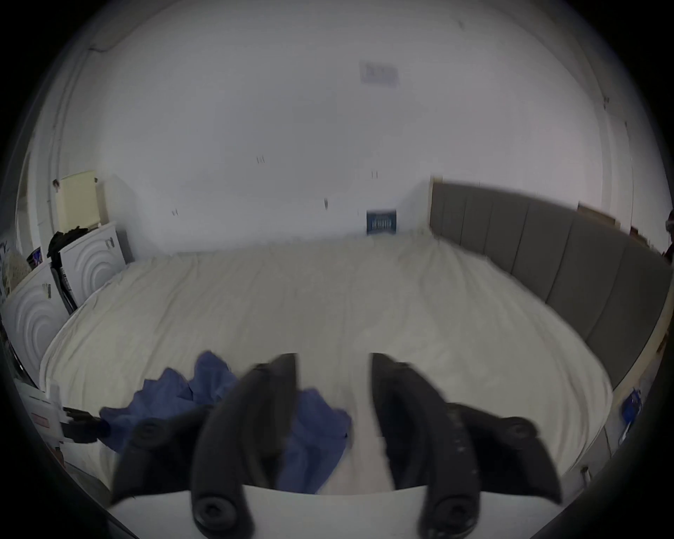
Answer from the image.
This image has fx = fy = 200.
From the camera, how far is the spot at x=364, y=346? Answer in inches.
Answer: 14.4 inches.
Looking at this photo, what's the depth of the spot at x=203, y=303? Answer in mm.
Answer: 502 millimeters.
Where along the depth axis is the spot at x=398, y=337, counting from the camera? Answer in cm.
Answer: 37.5 centimeters.
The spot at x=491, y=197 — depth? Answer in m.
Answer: 0.527 meters.
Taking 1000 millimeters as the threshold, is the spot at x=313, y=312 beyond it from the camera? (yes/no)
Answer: No.
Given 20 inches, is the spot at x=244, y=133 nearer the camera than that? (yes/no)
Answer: No.
